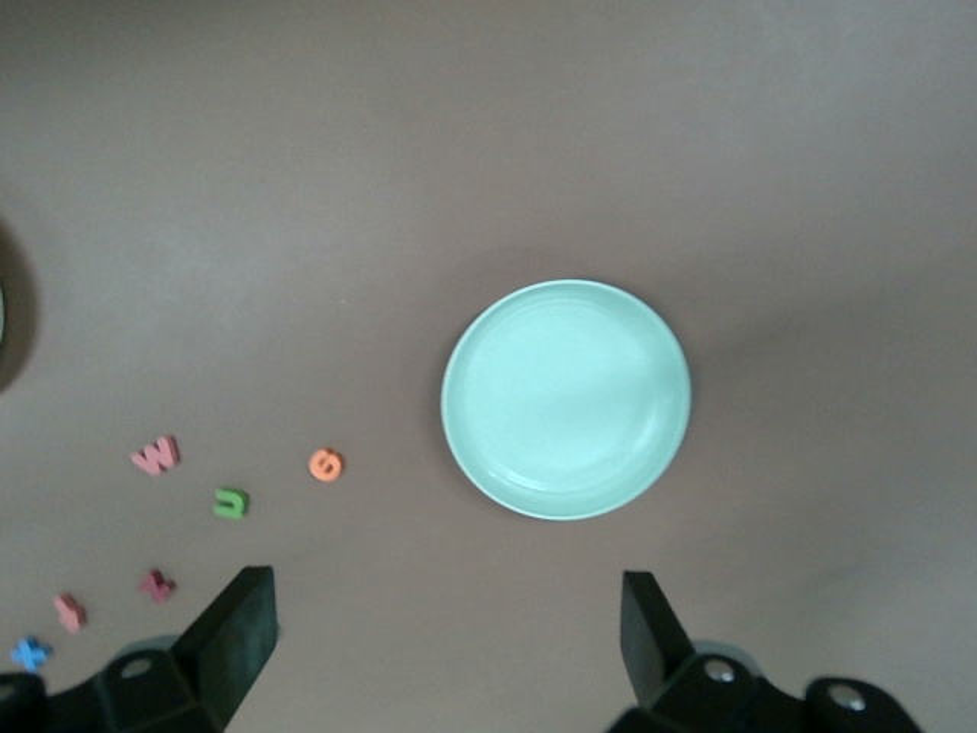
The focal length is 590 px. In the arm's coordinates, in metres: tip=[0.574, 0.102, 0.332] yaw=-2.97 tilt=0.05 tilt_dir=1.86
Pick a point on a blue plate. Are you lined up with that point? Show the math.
Blue plate: pixel (568, 390)
Spot straight below the gripper: (472, 375)
Offset right in the picture ~ 0.080 m
Offset up in the picture ~ -0.015 m
Picture right, in the arm's axes = (cos(yaw), sin(yaw)) = (cos(-2.97), sin(-2.97)) = (-0.985, -0.171)
Picture up, in the arm's axes = (-sin(yaw), cos(yaw)) = (0.171, -0.985)
Move = offset right * picture right + offset up * picture up = 0.080 * (-0.985, -0.171) + (-0.015) * (0.171, -0.985) = (-0.081, 0.001) m
Target = tip + move = (0.574, 0.102) + (-0.081, 0.001) = (0.493, 0.103) m
Distance to move = sqrt((-0.081)**2 + 0.001**2) = 0.081 m
Lined up (within 0.02 m)? 0.081 >= 0.02, so no
